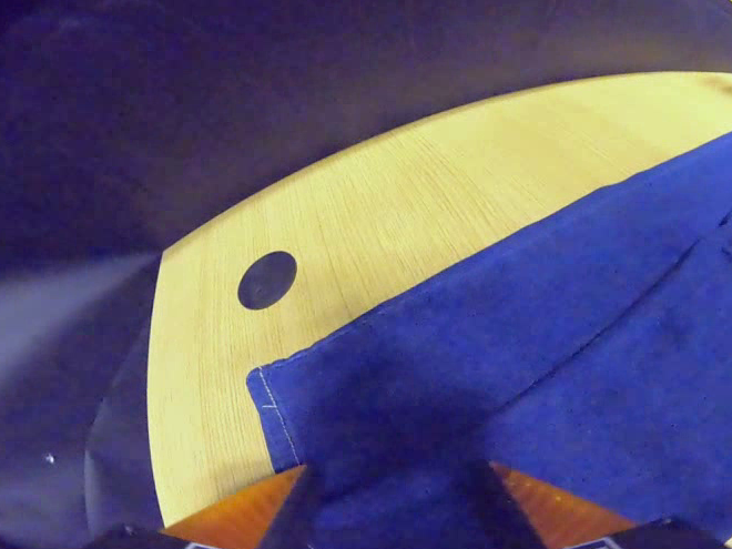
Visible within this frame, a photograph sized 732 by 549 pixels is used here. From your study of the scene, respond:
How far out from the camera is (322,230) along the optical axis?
9.87 inches

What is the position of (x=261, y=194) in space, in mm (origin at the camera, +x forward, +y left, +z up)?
(309, 96, 84)

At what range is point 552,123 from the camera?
0.251 meters

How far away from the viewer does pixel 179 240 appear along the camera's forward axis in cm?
32.2

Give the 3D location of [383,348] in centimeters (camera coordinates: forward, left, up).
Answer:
(17.5, -0.8, -4.3)

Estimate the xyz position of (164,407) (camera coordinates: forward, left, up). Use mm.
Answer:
(201, 143, -98)

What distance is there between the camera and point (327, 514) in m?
0.130

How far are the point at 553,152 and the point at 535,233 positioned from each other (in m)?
0.101

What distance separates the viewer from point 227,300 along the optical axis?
0.789 ft

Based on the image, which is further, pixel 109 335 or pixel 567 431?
pixel 109 335

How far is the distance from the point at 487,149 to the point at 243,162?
195 mm

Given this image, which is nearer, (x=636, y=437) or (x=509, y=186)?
(x=636, y=437)

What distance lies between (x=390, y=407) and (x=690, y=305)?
169 mm

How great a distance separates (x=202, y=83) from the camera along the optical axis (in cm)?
18.4

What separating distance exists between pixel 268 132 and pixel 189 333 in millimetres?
182

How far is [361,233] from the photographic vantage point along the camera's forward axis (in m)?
0.236

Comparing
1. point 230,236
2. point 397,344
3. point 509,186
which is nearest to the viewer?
point 397,344

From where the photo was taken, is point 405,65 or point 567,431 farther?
point 405,65

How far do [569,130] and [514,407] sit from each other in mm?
255

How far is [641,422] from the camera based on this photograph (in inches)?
4.19

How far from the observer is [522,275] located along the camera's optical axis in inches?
6.75

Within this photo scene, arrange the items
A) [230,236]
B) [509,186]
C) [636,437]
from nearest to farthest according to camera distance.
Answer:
[636,437] → [509,186] → [230,236]

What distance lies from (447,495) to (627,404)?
0.093m
